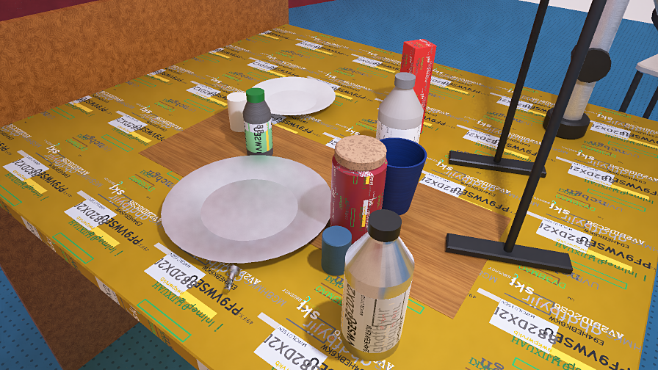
Range to the bottle at pixel 376,288?
1: 0.407 m
2: 0.772 m
Answer: 1
the cylinder at pixel 335,249 further from lens than the plate at pixel 247,208
1: No
2: Yes
Answer: 1
Tell me if point 216,274 is beyond 1 m from the camera.
1: Yes
2: No
Answer: 2
Report the depth value at point 648,307.
1: 0.346 m
2: 0.222 m
3: 0.541 m
Answer: 3
camera to point 360,156 distance pls
1: 0.542 m
2: 1.046 m
Answer: 1
how far away is point 654,17 from the camera in this shot
1: 0.255 m
2: 0.144 m
3: 0.799 m
4: 0.451 m
Answer: 3
